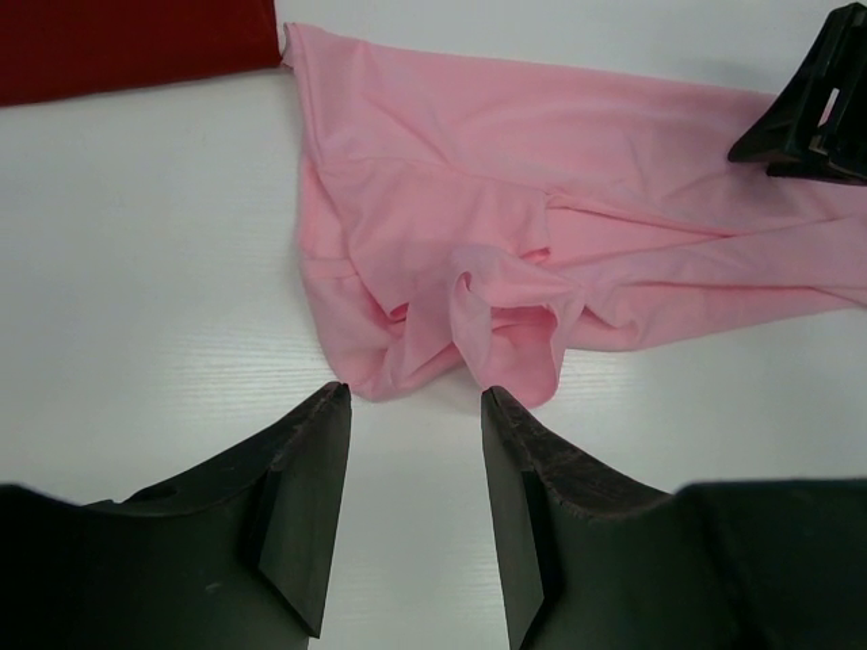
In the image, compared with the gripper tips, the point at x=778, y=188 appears higher.
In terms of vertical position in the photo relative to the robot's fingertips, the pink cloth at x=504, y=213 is further up.
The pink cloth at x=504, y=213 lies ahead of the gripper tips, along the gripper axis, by 245 mm.
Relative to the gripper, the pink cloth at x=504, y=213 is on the right.
